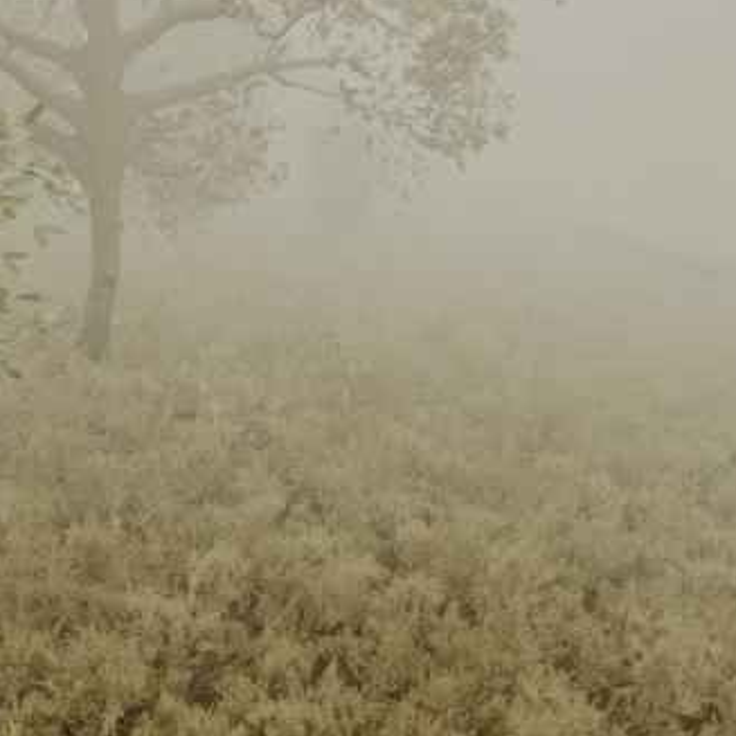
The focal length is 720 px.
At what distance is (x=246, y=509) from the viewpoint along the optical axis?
6.56 metres

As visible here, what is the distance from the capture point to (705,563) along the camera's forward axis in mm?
6784

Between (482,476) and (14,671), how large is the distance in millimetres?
4846

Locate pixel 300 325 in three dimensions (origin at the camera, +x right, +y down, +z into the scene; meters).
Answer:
(-1.15, -0.71, 11.99)

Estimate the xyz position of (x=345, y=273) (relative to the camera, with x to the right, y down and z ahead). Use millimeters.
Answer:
(-605, -2363, 18089)

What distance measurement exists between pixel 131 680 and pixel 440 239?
22.1 m

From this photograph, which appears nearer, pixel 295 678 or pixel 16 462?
pixel 295 678

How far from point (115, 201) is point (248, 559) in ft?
17.4

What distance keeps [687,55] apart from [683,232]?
28.7m

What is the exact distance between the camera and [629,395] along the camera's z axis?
35.8 feet

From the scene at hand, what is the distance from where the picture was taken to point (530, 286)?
18.7 metres

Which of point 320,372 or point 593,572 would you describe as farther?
point 320,372

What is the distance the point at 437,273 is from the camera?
19726 millimetres

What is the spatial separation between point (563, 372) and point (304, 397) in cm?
491

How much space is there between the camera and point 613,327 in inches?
605

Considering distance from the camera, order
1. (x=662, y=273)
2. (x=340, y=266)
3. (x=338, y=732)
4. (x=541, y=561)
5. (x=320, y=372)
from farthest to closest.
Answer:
(x=662, y=273), (x=340, y=266), (x=320, y=372), (x=541, y=561), (x=338, y=732)

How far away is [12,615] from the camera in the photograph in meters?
5.11

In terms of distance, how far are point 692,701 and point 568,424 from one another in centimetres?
524

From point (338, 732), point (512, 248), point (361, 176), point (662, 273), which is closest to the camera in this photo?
point (338, 732)

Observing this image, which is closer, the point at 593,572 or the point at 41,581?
the point at 41,581

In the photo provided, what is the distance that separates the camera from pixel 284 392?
29.0 feet
